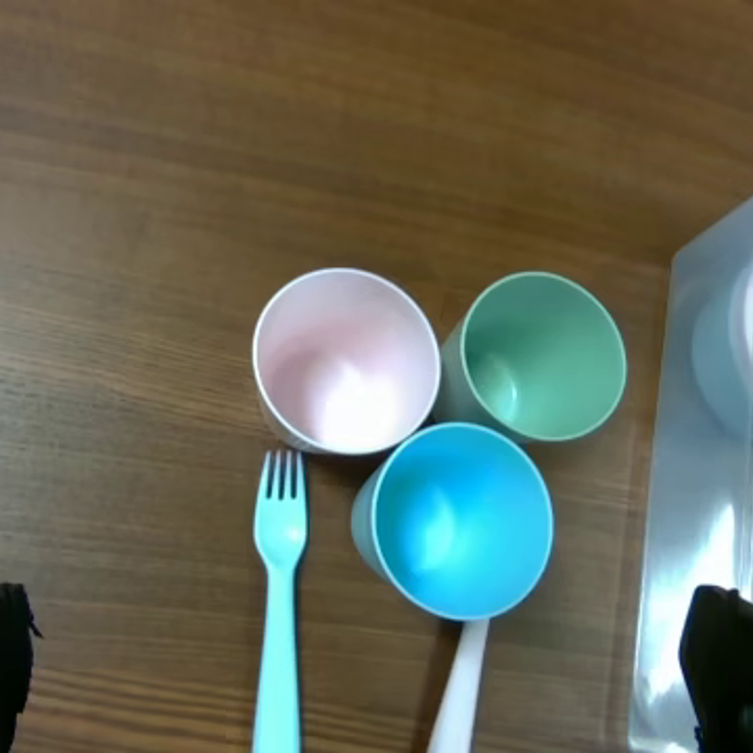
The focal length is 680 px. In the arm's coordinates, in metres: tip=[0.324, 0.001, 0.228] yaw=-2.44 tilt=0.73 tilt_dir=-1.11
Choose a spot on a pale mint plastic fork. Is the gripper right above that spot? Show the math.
Pale mint plastic fork: pixel (283, 511)
Going straight down, the gripper lands at: (250, 570)
Offset right in the picture ≈ 0.015 m
Offset up in the picture ≈ 0.028 m
Picture right, in the arm's axes = (cos(yaw), sin(yaw)) = (cos(-2.44), sin(-2.44)) = (-0.764, -0.645)
Picture up, in the arm's axes = (-sin(yaw), cos(yaw)) = (0.645, -0.764)
Move = offset right × picture right + offset up × picture up = 0.015 × (-0.764, -0.645) + 0.028 × (0.645, -0.764) = (0.007, -0.031) m
Goal = tip + move = (0.324, 0.001) + (0.007, -0.031) = (0.331, -0.030) m
Length of the move = √(0.007² + (-0.031)²) = 0.032 m
Lined up (within 0.02 m)? 0.032 ≥ 0.02, so no
